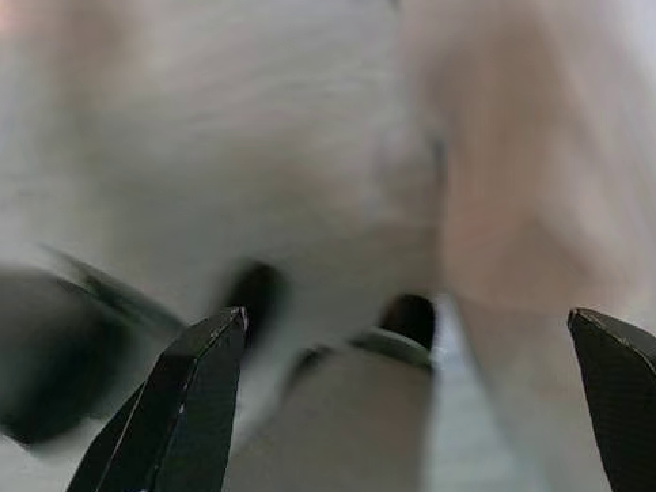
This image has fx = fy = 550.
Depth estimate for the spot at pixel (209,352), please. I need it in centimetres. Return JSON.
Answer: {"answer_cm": 9.1}
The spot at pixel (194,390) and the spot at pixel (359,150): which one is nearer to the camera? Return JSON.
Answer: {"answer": "spot at pixel (194,390)"}
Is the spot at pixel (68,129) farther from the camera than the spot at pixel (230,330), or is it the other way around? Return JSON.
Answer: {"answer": "spot at pixel (68,129)"}
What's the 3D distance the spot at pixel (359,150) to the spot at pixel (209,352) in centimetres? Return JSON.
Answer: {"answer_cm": 52.6}
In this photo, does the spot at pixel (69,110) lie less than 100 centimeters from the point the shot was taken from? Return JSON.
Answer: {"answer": true}
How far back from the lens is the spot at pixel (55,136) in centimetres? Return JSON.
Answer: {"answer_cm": 72.2}
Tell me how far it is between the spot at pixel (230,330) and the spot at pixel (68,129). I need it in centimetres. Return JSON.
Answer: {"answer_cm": 71.1}
